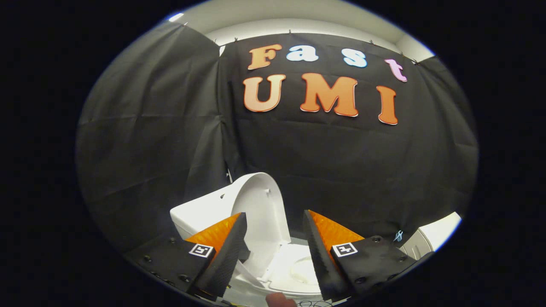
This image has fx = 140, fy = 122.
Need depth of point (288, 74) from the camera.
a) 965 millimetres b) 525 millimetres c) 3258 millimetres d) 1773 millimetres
a) 965 millimetres
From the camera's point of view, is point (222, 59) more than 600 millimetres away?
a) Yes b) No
a) Yes
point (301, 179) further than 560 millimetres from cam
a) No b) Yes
b) Yes
